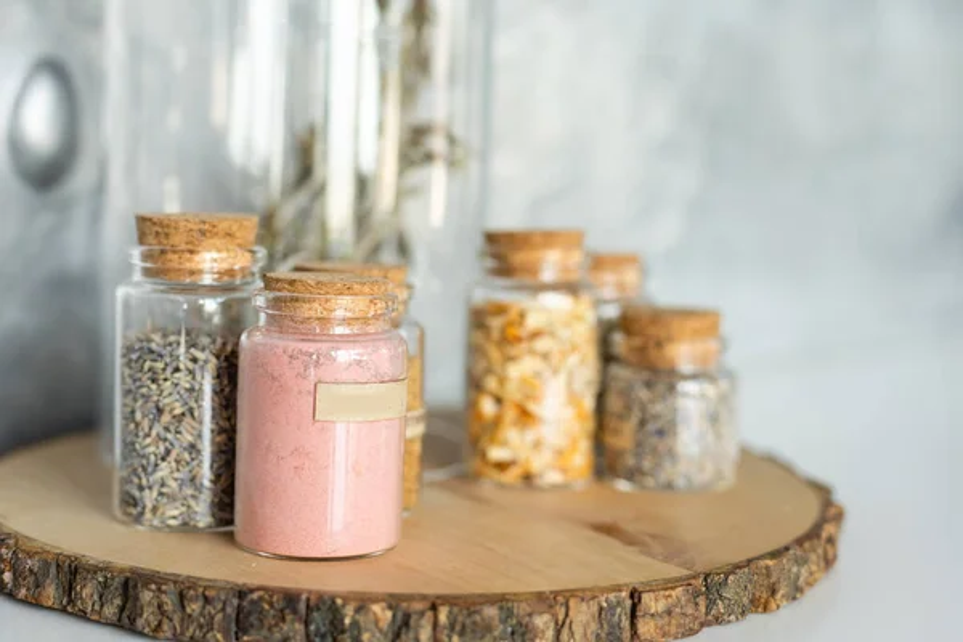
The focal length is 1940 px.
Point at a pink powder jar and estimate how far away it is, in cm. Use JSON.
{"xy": [321, 418], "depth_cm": 58.9}
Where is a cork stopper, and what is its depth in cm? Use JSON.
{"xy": [331, 299], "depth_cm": 59.6}
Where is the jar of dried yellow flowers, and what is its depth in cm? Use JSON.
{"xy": [533, 361], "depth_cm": 70.7}
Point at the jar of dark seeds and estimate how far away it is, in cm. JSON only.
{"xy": [182, 368], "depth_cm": 62.5}
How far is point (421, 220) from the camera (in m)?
0.760
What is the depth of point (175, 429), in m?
0.625
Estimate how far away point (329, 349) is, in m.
0.593
